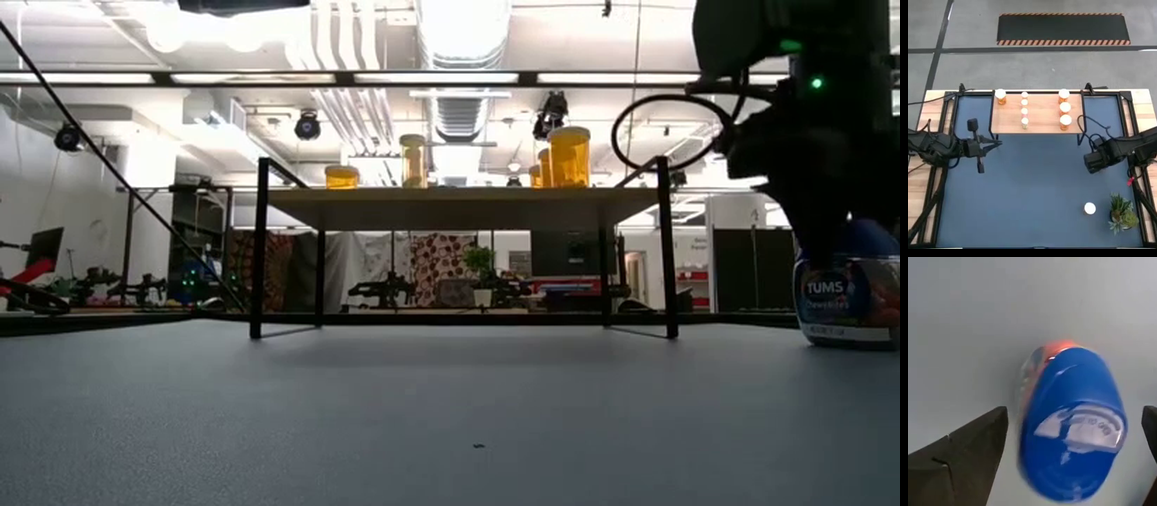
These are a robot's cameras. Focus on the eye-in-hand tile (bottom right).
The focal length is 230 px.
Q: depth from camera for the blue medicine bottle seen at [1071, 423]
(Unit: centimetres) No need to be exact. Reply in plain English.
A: Looking through the camera, the blue medicine bottle seen at [1071, 423] is about 8 cm away.
